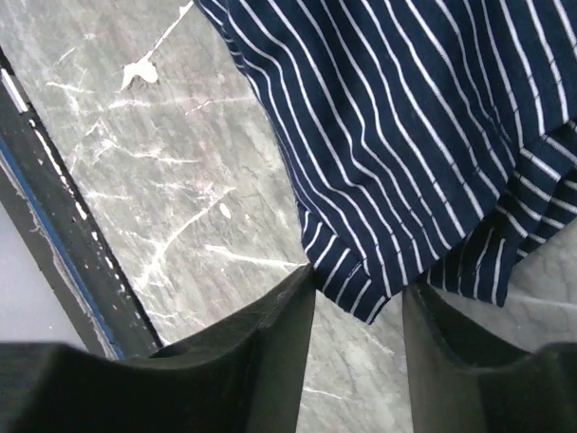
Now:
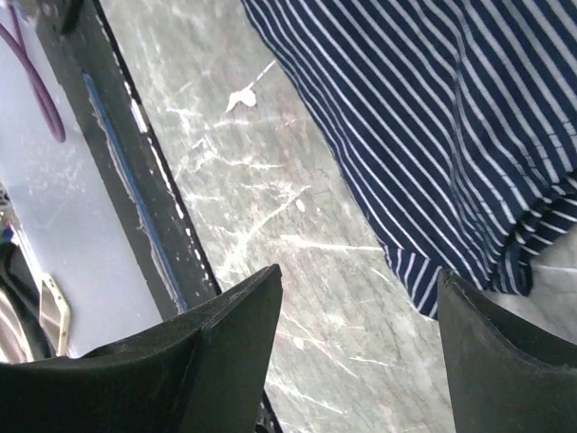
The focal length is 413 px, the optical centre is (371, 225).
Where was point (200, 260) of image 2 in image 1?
[113, 269]
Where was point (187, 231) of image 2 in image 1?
[93, 234]
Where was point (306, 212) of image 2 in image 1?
[232, 219]
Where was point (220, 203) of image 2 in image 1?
[128, 204]
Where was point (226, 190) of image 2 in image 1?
[133, 188]
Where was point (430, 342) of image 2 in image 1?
[391, 377]
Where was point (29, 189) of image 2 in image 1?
out of view
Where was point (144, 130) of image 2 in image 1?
[24, 109]
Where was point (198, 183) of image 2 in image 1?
[99, 178]
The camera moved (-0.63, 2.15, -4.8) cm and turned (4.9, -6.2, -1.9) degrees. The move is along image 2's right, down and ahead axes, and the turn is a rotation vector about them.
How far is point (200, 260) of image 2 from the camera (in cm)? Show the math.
In image 1: (113, 269)
Lens distortion: small
With the camera's turn undone = (113, 269) rotated by (-4.9, 6.2, 1.9) degrees = (167, 294)
Disparity in y = 294 - 260 = 34 px
Pixels from centre = 294 - 225 = 69 px
Depth = (focal length * move down - pixels from centre * move ahead) / disparity = (413 * 2.15 - 69 * (-4.8)) / 34 = (887.95 - (-331.2)) / 34 = 1219.15 / 34 = 35.9 cm
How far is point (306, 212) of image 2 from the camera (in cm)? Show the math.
In image 1: (232, 219)
Lens distortion: small
With the camera's turn undone = (232, 219) rotated by (-4.9, 6.2, 1.9) degrees = (280, 250)
Disparity in y = 250 - 212 = 38 px
Pixels from centre = 250 - 225 = 25 px
Depth = (focal length * move down - pixels from centre * move ahead) / disparity = (413 * 2.15 - 25 * (-4.8)) / 38 = (887.95 - (-120)) / 38 = 1007.95 / 38 = 26.5 cm
